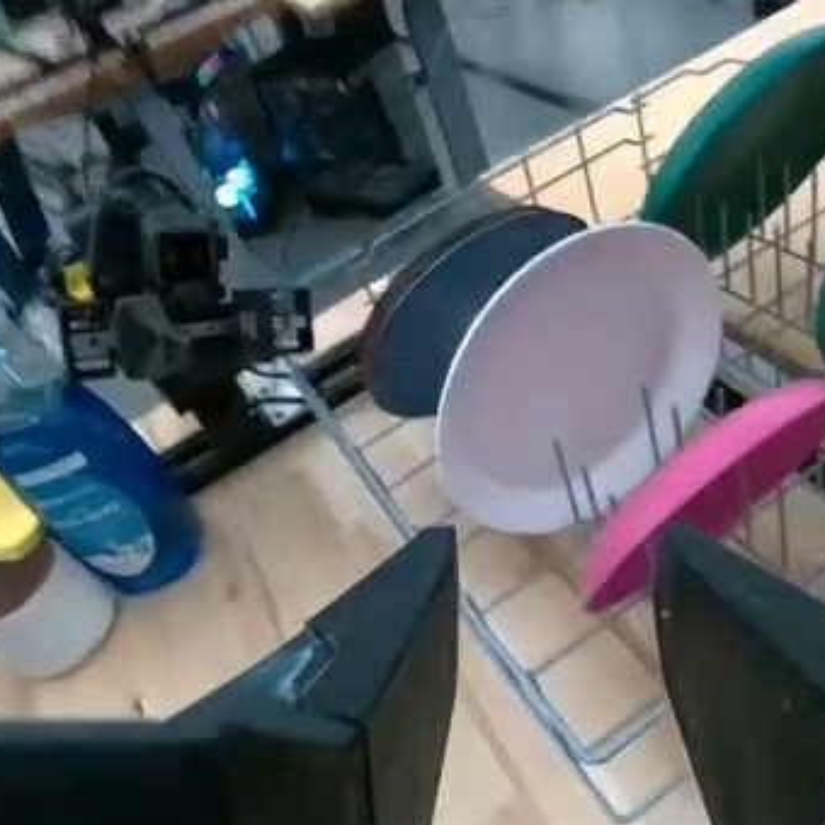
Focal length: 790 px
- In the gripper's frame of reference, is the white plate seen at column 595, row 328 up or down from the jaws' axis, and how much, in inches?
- 2.5 inches down
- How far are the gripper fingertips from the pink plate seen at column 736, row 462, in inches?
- Approximately 11.6 inches
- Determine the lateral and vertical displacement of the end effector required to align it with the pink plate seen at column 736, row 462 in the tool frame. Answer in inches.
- 4.3 inches right, then 3.7 inches down
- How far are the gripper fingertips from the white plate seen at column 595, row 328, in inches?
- Approximately 16.6 inches
